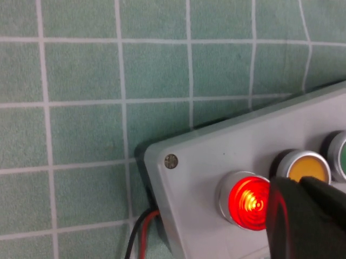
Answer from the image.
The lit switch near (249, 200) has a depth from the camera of 147 mm.
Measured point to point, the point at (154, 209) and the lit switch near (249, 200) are 82 mm apart.
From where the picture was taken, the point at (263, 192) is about 148 mm away.
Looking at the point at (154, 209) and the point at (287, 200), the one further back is the point at (154, 209).
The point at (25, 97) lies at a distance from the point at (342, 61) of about 230 mm.
